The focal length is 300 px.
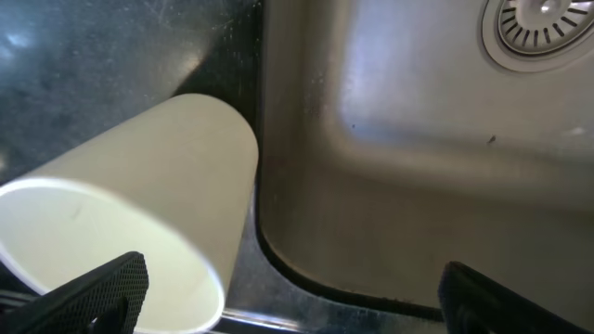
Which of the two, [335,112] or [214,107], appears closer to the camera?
[214,107]

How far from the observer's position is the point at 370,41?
278 millimetres

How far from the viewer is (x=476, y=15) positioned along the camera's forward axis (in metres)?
0.260

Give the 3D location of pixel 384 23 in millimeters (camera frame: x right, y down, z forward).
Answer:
(79, -130, 269)

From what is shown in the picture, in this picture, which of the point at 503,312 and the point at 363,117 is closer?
the point at 503,312

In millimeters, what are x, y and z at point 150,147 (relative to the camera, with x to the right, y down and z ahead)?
(-47, -8, 99)

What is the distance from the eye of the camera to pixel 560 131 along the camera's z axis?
0.995ft

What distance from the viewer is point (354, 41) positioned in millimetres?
280

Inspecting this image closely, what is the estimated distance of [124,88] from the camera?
15.0cm

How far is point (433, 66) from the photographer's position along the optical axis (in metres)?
0.284

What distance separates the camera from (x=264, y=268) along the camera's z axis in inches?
8.79

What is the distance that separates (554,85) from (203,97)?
32.1 centimetres

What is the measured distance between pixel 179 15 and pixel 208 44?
1.5 cm

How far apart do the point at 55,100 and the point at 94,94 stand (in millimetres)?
26

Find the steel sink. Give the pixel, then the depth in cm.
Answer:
(389,139), 32.6 cm

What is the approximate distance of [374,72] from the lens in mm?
293

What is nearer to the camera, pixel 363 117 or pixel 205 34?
pixel 205 34

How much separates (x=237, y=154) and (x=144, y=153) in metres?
0.039
